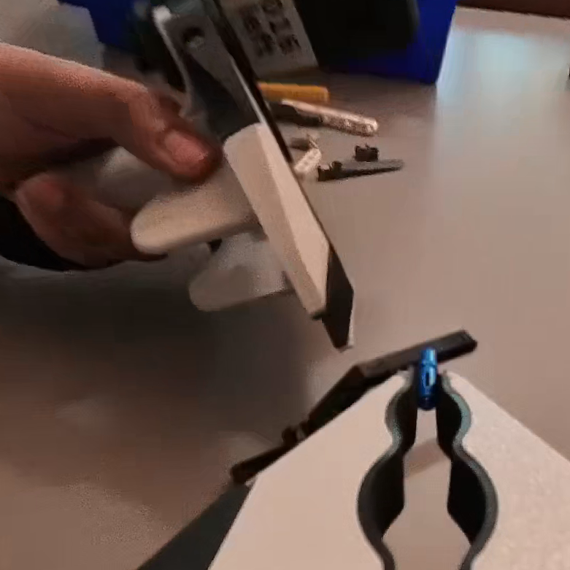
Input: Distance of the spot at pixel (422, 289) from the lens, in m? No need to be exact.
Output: ~0.31 meters.
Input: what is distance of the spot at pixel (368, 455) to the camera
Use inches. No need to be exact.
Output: ~4 inches.
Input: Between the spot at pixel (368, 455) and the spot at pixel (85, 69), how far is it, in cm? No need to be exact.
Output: ~20 centimeters.
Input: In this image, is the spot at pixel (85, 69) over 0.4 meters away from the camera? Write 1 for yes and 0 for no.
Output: 0
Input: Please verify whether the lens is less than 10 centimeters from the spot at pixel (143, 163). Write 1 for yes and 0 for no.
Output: 0
